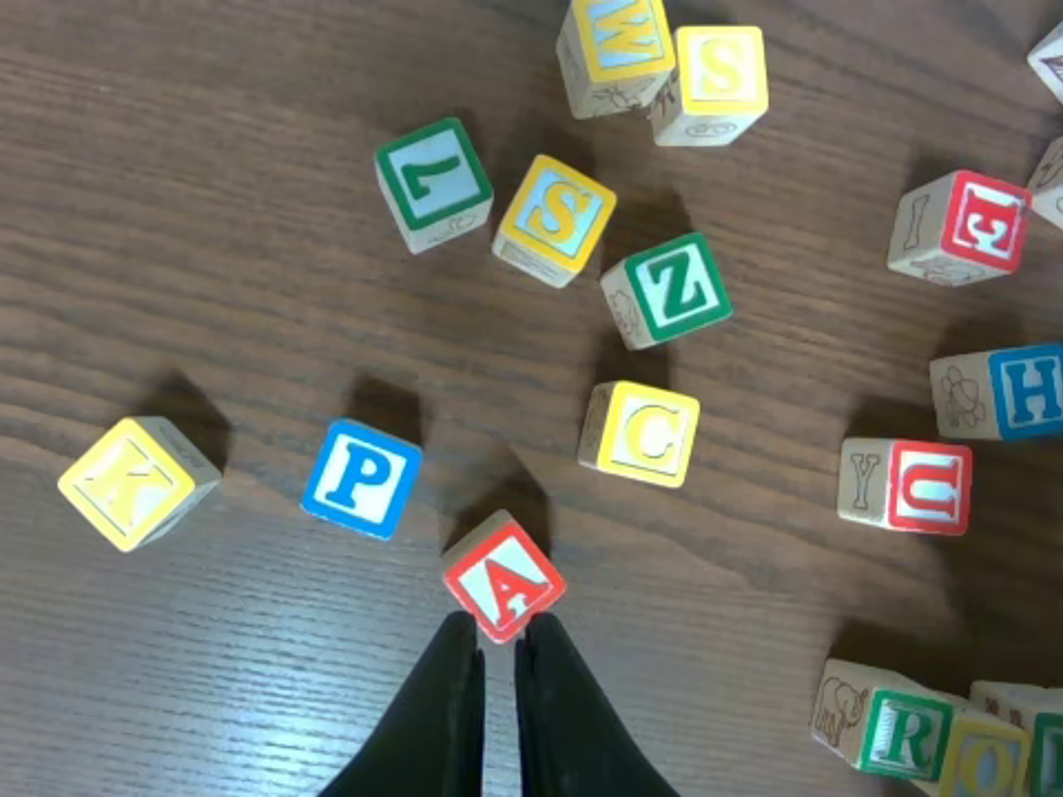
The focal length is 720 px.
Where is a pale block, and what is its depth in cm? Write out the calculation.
Position in the image: (714, 98)
Opposite edges: (665, 86), (767, 86)
Apparent size = 767 - 665 = 102 px
True size ≈ 3.4 cm
Depth = focal length × true size / apparent size = 720 × 3.4 / 102 = 24.0 cm
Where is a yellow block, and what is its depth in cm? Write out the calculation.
Position in the image: (723, 52)
Opposite edges: (680, 70), (765, 70)
Apparent size = 765 - 680 = 85 px
True size ≈ 2.9 cm
Depth = focal length × true size / apparent size = 720 × 2.9 / 85 = 24.6 cm
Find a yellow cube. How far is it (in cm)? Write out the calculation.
Position in the image: (638, 428)
Opposite edges: (629, 476), (649, 387)
Apparent size = √((649 - 629)² + (476 - 387)²) = 91 px
True size ≈ 2.9 cm
Depth = focal length × true size / apparent size = 720 × 2.9 / 91 = 22.9 cm
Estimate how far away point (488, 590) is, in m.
0.226
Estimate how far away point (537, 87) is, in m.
0.263
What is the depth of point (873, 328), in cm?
27.3
